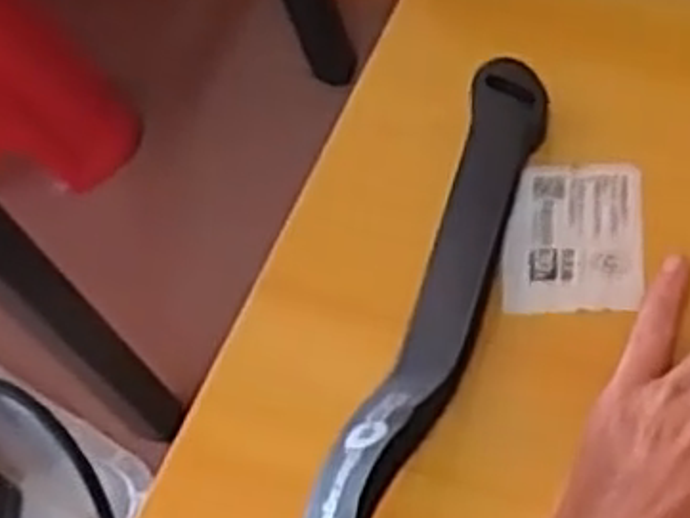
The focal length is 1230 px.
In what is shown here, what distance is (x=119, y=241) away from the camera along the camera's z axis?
3.901 feet

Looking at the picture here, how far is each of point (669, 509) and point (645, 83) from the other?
0.19 m

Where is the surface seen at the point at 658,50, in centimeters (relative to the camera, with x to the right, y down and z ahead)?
(12.2, -8.2, 46.9)

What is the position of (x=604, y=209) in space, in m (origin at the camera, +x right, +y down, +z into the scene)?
(0.092, -0.018, 0.431)

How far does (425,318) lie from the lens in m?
0.41

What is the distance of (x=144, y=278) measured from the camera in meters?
1.21

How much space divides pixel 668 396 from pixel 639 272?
6.3 cm

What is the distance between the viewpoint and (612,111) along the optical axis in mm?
458

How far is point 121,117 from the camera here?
1.15 metres

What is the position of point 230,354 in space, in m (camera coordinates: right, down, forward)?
(-0.037, 0.032, 0.430)

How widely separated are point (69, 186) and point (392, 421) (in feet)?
2.68

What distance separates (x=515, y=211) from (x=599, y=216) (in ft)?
0.10

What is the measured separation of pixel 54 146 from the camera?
110.7cm

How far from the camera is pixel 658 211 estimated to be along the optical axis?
43.1 centimetres

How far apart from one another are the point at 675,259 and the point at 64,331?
0.49 meters

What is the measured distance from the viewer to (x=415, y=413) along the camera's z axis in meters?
0.37

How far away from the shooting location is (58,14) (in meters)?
1.21

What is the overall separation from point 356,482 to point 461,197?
116mm
